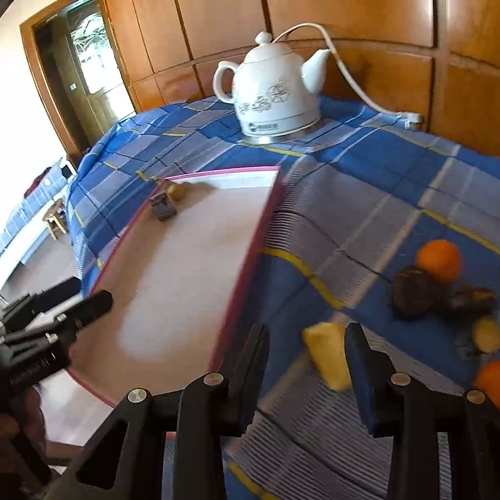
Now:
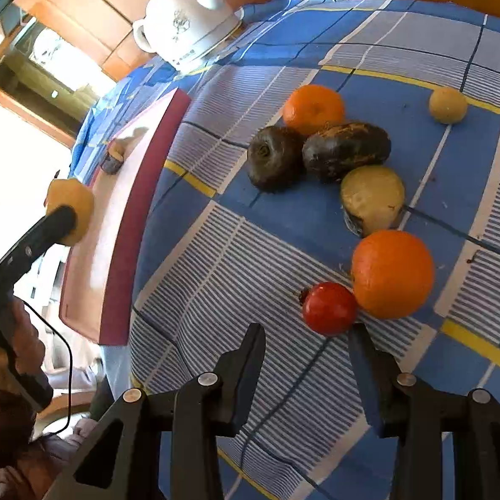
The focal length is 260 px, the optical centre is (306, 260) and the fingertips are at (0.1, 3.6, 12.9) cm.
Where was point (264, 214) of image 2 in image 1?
[401, 337]
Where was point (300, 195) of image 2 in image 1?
[428, 327]
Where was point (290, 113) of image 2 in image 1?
[428, 260]
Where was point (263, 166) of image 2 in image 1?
[413, 302]
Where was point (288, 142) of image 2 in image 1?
[435, 288]
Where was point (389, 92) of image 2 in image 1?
[476, 253]
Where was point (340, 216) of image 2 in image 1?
[457, 347]
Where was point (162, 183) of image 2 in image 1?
[284, 276]
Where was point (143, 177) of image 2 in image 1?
[252, 257]
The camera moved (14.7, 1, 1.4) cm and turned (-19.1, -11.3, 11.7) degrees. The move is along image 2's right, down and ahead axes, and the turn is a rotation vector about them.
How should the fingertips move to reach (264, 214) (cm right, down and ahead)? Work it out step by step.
In image 1: (401, 337)
Lens distortion: small
Corrected for the turn = (401, 337) rotated by (19.1, 11.3, -11.7) degrees = (467, 224)
Parallax in x = 467 - 264 = 203 px
Pixels from centre = 467 - 306 = 161 px
Depth = (focal length * move right - pixels from centre * move ahead) / parallax = (260 * 14.7 - 161 * 1.4) / 203 = (3822 - 225.4) / 203 = 3596.6 / 203 = 17.7 cm
Right of the camera = (x - centre x) * depth / focal length = (264 - 306) * 17.7 / 260 = -2.9 cm
Down from the camera = (y - centre y) * depth / focal length = (214 - 260) * 17.7 / 260 = -3.1 cm
Offset = (right, down, depth) - fingertips = (-2.9, -3.1, 17.7) - (0.1, 3.6, 12.9) = (-3.0, -6.7, 4.8) cm
Between the fingers? no
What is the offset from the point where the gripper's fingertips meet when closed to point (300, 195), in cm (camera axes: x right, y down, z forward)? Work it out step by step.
In image 1: (428, 327)
Lens distortion: too large to triangulate
Depth by eye ~ 16.3 cm
Right of the camera = (x - centre x) * depth / focal length = (300 - 306) * 16.3 / 260 = -0.4 cm
Down from the camera = (y - centre y) * depth / focal length = (195 - 260) * 16.3 / 260 = -4.1 cm
Offset = (right, down, depth) - fingertips = (-0.4, -4.1, 16.3) - (0.1, 3.6, 12.9) = (-0.5, -7.7, 3.4) cm
Between the fingers? no
